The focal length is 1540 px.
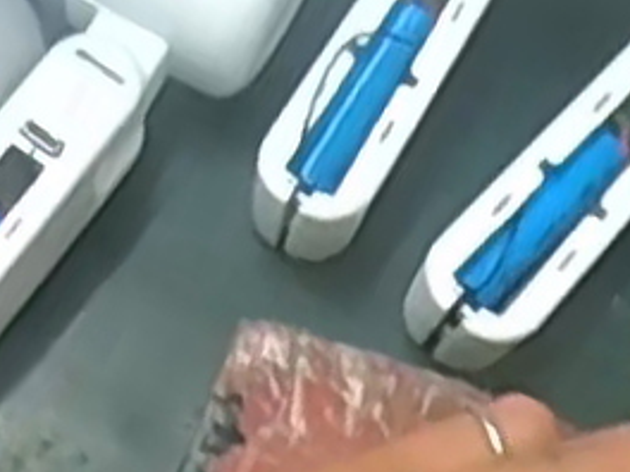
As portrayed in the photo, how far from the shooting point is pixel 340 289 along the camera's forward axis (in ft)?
1.196

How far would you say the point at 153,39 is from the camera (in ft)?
1.117

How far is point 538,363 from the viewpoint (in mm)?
366

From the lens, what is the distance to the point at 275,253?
36.6 cm

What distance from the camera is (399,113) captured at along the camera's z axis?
13.36 inches

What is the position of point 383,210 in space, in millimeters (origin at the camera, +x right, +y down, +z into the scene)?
(16, -6, 370)

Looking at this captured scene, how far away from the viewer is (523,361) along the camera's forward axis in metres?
0.365

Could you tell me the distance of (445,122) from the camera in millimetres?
381

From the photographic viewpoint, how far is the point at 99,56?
32.8 centimetres

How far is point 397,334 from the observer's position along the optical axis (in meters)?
0.361
